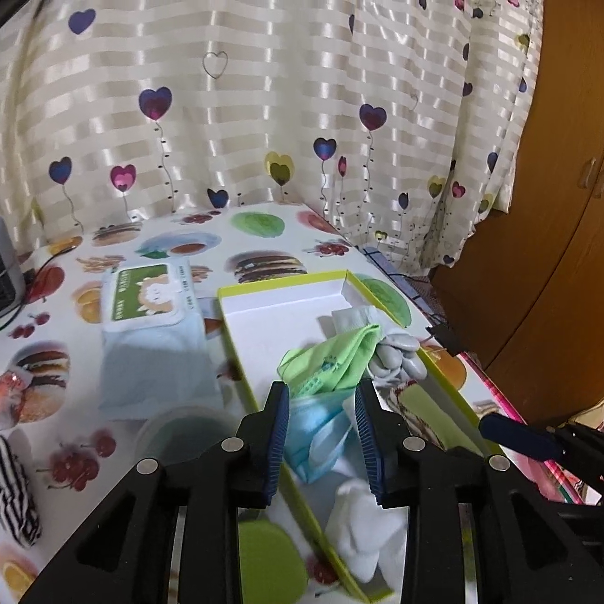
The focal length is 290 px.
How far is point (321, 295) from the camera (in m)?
0.330
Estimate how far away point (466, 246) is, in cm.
87.3
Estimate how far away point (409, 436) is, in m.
0.082
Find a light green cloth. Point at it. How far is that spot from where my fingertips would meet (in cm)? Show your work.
Where the fingertips would meet: at (319, 390), depth ≈ 13.1 cm
Light green cloth: at (334, 364), depth ≈ 19.6 cm
Forward = object depth - fingertip depth = 19.6 - 13.1 = 6.5 cm
Right of the fingertips ≈ 1.0 cm
Down from the fingertips ≈ -0.1 cm
Distance = √(forward² + right² + down²) = √(6.5² + 1.0² + (-0.1)²) = 6.6 cm
